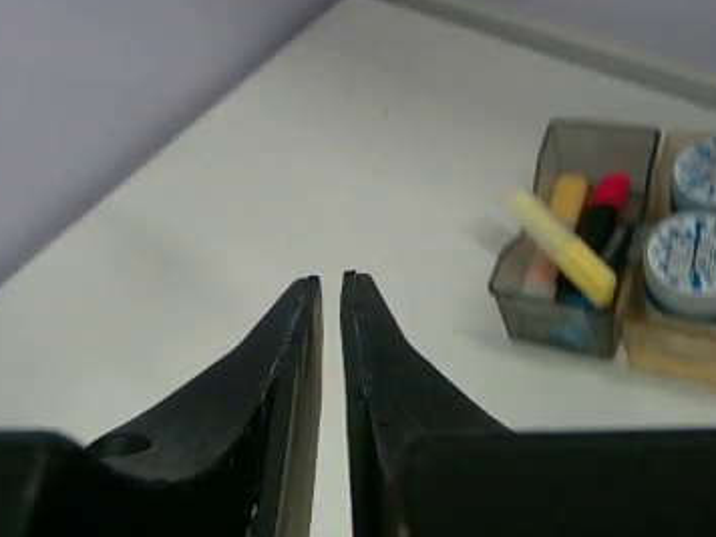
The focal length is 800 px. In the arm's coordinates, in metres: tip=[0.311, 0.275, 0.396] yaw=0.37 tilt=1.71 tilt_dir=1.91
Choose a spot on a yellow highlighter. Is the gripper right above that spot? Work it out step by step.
Yellow highlighter: at (564, 246)
Where the gripper would land: below the image
Offset right in the image ≈ 0.061 m
Offset up in the image ≈ 0.273 m
Image right, in the arm's axes = (cos(yaw), sin(yaw)) = (cos(0.37), sin(0.37)) = (0.932, 0.362)
Image up, in the arm's axes = (-sin(yaw), cos(yaw)) = (-0.362, 0.932)
Move = offset right × image right + offset up × image up = 0.061 × (0.932, 0.362) + 0.273 × (-0.362, 0.932) = (-0.042, 0.277) m
Goal = tip + move = (0.311, 0.275) + (-0.042, 0.277) = (0.269, 0.552) m
Length of the move = √((-0.042)² + 0.277²) = 0.280 m
Lined up (within 0.02 m)? 0.280 ≥ 0.02, so no
